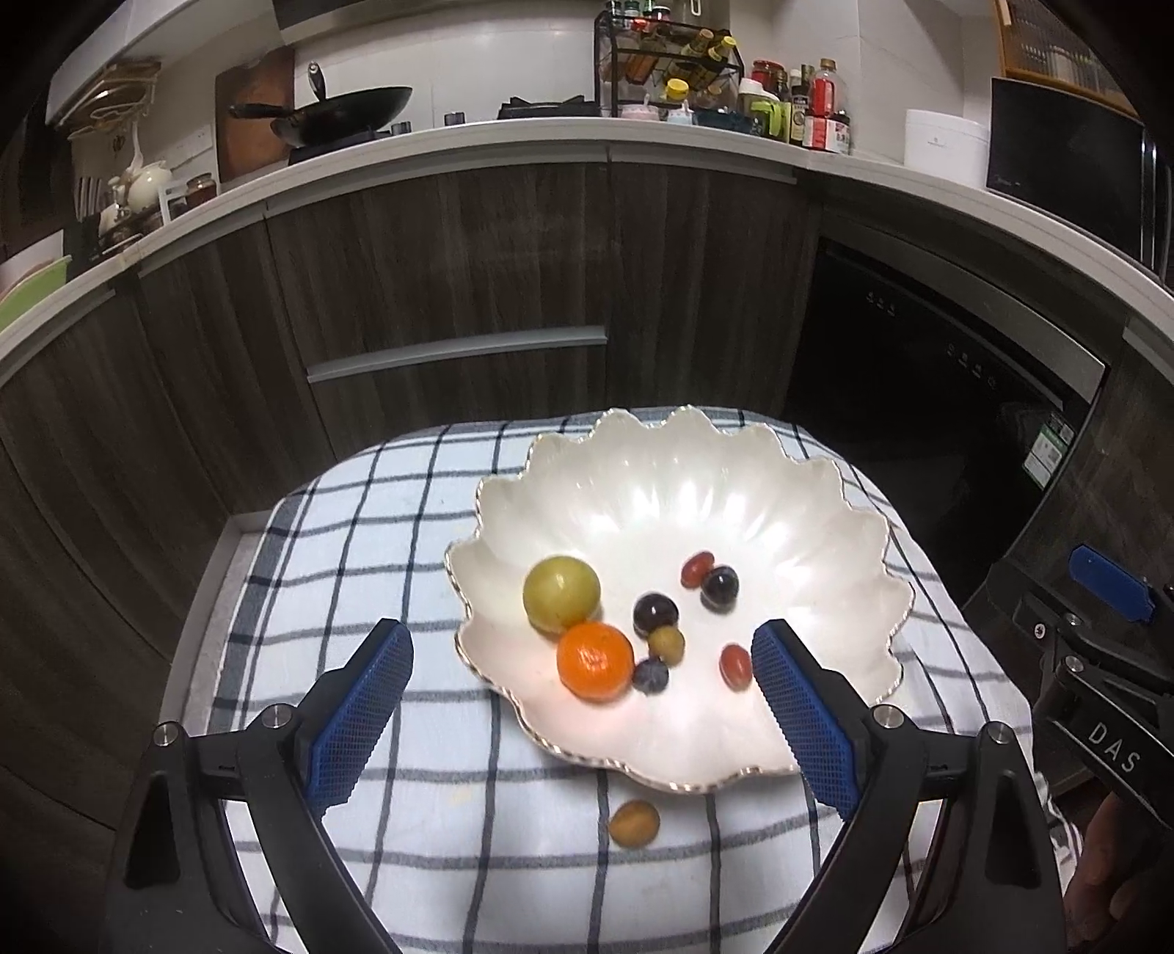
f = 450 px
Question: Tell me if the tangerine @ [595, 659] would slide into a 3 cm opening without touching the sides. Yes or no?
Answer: No

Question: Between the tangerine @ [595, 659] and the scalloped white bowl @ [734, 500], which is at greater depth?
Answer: The scalloped white bowl

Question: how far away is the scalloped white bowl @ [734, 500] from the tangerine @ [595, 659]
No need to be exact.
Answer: 18 cm

